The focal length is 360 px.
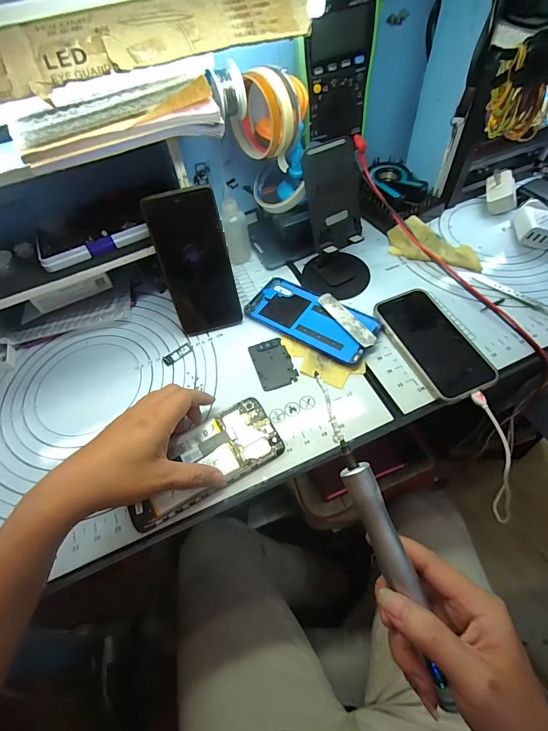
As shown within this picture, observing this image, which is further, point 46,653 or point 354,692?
point 46,653

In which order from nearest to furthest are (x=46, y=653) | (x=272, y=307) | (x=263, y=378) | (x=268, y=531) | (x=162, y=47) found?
(x=162, y=47) → (x=263, y=378) → (x=272, y=307) → (x=46, y=653) → (x=268, y=531)

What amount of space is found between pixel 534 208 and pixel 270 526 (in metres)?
0.760

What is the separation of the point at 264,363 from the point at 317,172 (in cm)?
22.0

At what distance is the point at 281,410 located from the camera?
399 mm

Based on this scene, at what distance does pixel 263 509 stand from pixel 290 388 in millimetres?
505

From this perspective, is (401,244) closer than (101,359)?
No

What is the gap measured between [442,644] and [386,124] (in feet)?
2.022

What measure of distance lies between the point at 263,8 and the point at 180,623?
2.322 ft

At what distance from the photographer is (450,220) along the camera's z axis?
1.796 ft

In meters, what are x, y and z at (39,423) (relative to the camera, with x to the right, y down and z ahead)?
(-0.265, 0.066, 0.411)

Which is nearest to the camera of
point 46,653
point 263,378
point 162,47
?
point 162,47

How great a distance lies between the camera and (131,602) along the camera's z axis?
749mm

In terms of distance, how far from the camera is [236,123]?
1.440ft

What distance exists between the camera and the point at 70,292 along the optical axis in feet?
1.509

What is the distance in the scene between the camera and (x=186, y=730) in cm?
44.3

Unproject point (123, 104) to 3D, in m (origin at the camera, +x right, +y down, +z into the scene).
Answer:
(-0.129, -0.224, 0.312)

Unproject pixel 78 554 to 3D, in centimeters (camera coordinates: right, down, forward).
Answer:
(-18.1, 17.5, 33.7)

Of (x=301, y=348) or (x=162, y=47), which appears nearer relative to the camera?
(x=162, y=47)

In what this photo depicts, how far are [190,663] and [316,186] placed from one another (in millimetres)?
630

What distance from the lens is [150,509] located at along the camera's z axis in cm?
34.3

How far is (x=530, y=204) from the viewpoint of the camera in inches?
19.84

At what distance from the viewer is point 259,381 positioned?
420 millimetres
